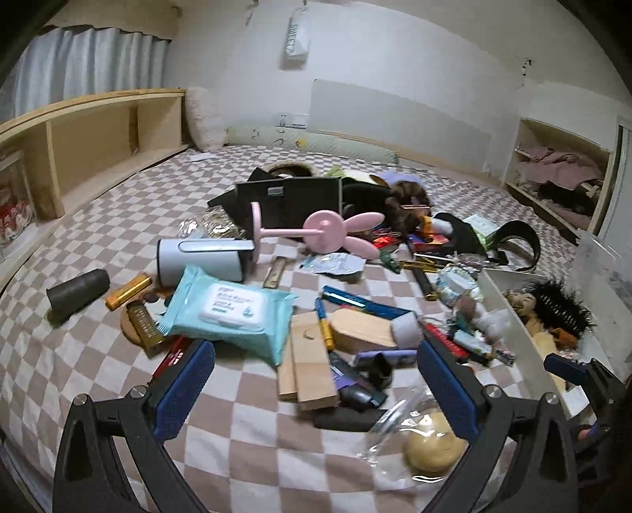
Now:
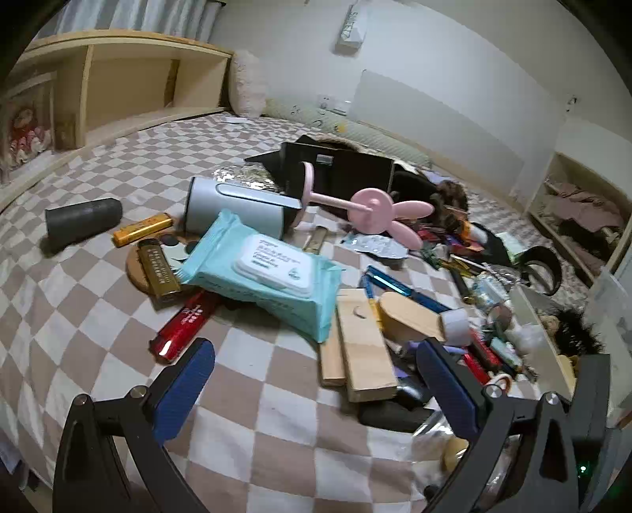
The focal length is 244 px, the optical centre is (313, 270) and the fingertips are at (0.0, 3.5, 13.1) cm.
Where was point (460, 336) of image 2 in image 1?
[410, 339]
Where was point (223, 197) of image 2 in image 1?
[186, 254]
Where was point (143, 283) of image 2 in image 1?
[136, 338]
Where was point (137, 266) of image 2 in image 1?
[129, 325]
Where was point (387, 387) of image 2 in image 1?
[327, 397]
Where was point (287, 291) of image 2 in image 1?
[243, 328]
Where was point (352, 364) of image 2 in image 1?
[299, 381]
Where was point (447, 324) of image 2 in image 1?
[397, 330]
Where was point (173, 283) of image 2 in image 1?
[158, 335]
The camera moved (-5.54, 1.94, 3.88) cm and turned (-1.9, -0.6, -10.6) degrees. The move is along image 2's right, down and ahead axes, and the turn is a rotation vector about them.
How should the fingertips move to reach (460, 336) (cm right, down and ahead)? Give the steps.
In image 1: (410, 339)
Lens distortion: too large to triangulate
Estimated depth ≈ 21.2 cm
Right of the camera ≈ 15.1 cm
Down from the camera ≈ 6.8 cm
Offset = (right, down, depth) - fingertips = (15.1, 6.8, 21.2) - (0.0, 3.5, 13.1) = (15.1, 3.3, 8.1) cm
If I closed now, would that point be between the fingertips? no
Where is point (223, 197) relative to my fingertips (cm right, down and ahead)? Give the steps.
In image 1: (186, 254)
Lens distortion: too large to triangulate
Estimated depth ≈ 24.1 cm
Right of the camera ≈ -9.7 cm
Down from the camera ≈ -7.9 cm
Offset = (right, down, depth) - fingertips = (-9.7, -7.9, 24.1) - (0.0, 3.5, 13.1) = (-9.7, -11.4, 11.0) cm
If I closed now, would that point be between the fingertips? no
